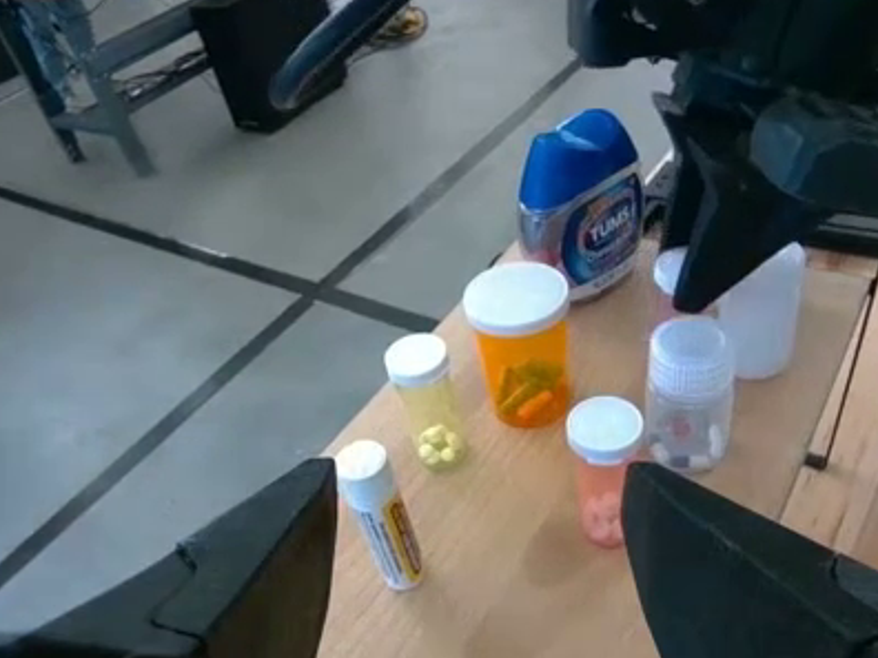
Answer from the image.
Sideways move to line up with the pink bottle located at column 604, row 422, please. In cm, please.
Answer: Roughly 5.2 cm to the right.
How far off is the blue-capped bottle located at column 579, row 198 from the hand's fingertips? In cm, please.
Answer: 27.5 cm.
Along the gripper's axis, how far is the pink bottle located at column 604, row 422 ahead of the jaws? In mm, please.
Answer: About 137 mm along the axis.
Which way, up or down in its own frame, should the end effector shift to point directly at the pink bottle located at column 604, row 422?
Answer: You'd move down.
